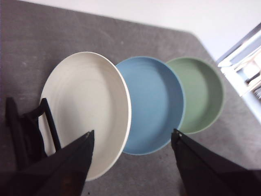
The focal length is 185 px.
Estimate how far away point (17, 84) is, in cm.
38.7
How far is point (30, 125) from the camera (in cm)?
33.0
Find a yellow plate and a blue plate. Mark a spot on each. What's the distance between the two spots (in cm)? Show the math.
Yellow plate: pixel (86, 108), depth ≈ 32.0 cm
Blue plate: pixel (153, 101), depth ≈ 38.4 cm
Gap in the image plane ≈ 12.3 cm
Depth gap = 38.4 - 32.0 = 6.4 cm
Straight-line distance = sqrt(gap in the image plane^2 + depth gap^2) = sqrt(12.3^2 + 6.4^2) = 13.9 cm
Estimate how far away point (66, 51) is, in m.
0.500
